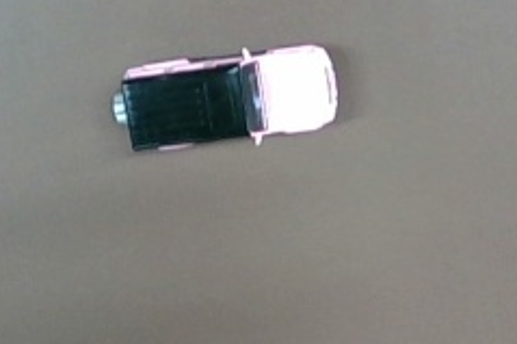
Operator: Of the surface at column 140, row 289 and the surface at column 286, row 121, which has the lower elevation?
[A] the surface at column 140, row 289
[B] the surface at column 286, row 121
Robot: [A]
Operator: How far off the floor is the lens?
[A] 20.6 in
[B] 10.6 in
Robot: [A]
